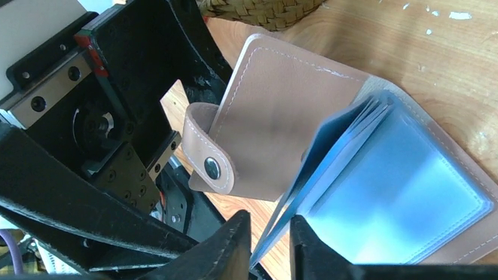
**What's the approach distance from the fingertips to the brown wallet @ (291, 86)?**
41 millimetres

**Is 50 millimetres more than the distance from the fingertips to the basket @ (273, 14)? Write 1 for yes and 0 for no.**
0

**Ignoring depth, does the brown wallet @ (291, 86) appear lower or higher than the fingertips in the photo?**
higher

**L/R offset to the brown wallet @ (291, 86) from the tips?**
right by 10 millimetres

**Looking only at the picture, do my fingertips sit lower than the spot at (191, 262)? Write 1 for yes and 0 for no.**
0

